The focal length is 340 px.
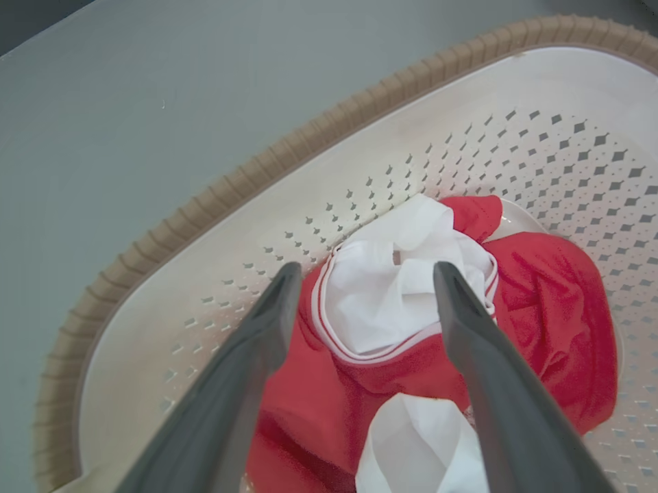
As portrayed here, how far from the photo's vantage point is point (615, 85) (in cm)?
14.0

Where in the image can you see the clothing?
[543,307]

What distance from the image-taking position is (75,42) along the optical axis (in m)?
0.337

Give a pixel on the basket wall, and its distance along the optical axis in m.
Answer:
(611, 172), 0.168 m

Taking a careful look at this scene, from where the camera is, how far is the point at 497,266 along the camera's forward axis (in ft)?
0.679

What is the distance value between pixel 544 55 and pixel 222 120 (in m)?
0.251

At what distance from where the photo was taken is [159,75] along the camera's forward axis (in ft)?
1.050

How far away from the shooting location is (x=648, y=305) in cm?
18.3

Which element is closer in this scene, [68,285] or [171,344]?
[171,344]

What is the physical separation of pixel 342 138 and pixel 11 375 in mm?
327

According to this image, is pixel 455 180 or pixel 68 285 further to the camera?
pixel 68 285

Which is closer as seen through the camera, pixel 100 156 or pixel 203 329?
pixel 203 329

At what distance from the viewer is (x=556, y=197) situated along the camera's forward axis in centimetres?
20.8

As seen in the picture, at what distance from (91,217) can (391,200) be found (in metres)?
0.254

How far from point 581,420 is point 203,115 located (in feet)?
1.227

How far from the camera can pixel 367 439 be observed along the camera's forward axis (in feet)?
0.557

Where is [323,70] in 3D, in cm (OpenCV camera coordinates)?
(-0.4, -15.9, 30.5)

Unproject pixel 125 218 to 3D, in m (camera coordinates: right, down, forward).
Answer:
(-0.168, -0.023, 0.292)

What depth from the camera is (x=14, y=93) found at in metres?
0.331
